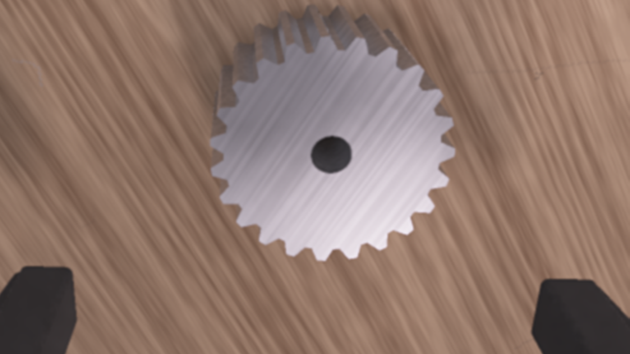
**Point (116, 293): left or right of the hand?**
left

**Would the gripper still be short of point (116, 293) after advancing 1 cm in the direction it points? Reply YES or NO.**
YES

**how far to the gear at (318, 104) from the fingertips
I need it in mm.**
roughly 36 mm

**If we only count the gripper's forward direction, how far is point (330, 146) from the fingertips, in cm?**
roughly 1.1 cm

